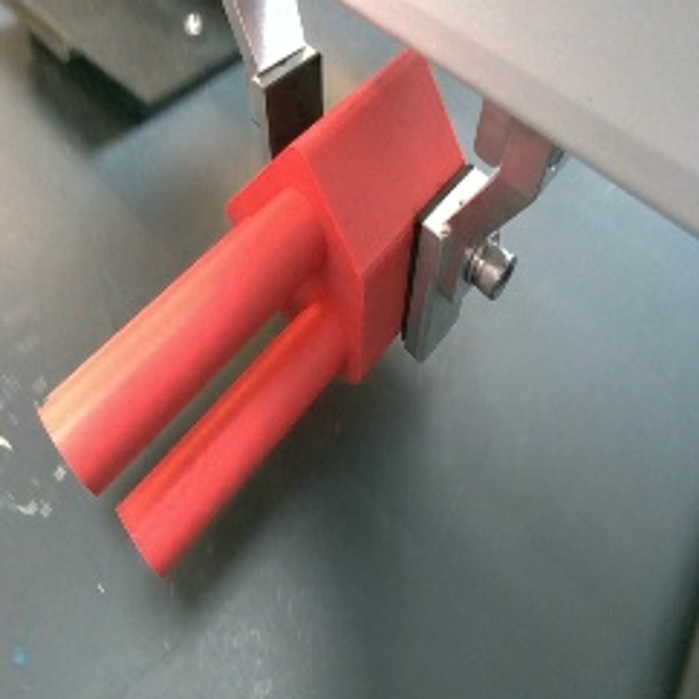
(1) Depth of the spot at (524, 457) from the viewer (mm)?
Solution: 142 mm
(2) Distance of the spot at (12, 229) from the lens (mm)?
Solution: 176 mm
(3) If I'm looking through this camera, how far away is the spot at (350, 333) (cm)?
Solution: 12.8 cm
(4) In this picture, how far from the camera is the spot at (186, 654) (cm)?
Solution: 11.2 cm
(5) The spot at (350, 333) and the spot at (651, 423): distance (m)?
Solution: 0.104 m
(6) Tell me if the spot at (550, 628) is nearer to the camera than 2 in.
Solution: Nope
